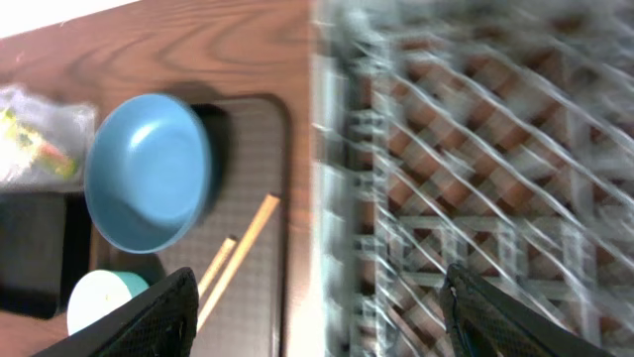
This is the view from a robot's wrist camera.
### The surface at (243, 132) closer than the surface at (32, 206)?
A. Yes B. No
A

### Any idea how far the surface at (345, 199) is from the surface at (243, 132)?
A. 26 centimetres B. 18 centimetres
B

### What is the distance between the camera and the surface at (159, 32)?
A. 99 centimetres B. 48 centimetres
B

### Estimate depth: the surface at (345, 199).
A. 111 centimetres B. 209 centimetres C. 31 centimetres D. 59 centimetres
C

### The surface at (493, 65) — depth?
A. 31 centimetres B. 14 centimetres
A

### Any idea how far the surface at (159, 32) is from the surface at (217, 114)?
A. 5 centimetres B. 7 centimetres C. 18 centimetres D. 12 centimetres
C

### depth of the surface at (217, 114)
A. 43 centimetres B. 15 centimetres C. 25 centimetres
A

